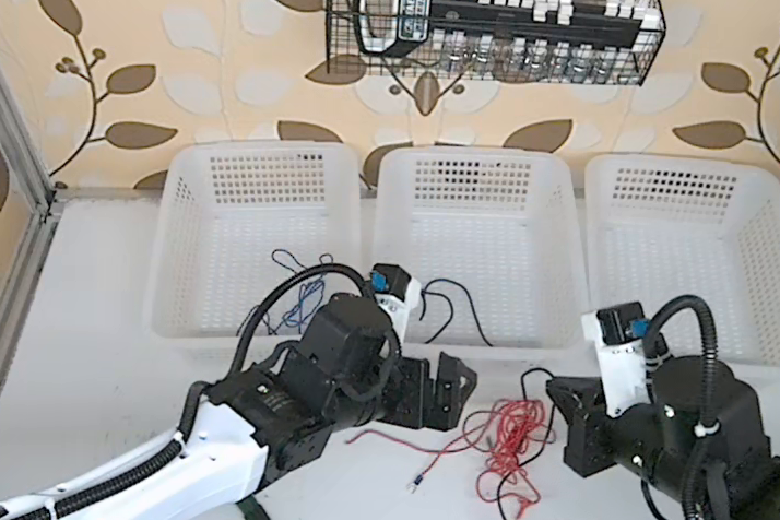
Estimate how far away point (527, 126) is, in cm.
116.2
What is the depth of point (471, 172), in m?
1.151
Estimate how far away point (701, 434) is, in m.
0.550
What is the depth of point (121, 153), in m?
1.190
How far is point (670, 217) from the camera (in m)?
1.153
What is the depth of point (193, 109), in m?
1.147
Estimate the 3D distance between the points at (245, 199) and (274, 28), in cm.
26.6
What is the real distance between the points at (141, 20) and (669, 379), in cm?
79.3
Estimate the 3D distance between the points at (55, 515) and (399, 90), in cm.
79.4
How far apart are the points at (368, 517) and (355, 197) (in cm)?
41.6
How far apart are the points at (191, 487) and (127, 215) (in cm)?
77.0
